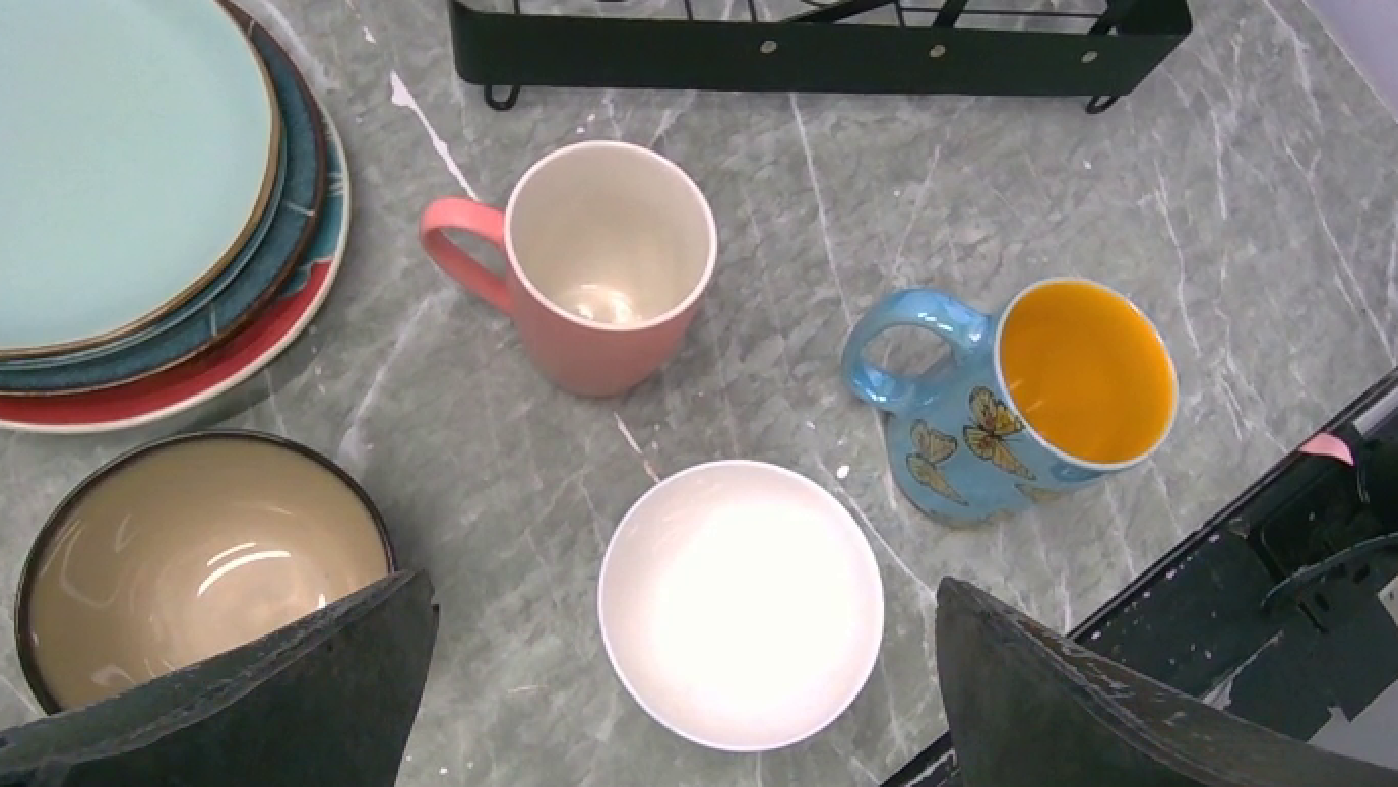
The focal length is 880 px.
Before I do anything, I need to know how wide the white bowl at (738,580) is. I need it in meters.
0.117 m
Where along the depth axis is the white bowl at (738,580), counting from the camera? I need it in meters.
0.389 m
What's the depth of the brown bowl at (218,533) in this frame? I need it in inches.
13.6 in
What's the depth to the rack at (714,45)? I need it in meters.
0.446 m
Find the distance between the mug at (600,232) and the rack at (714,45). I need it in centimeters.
13.7 cm
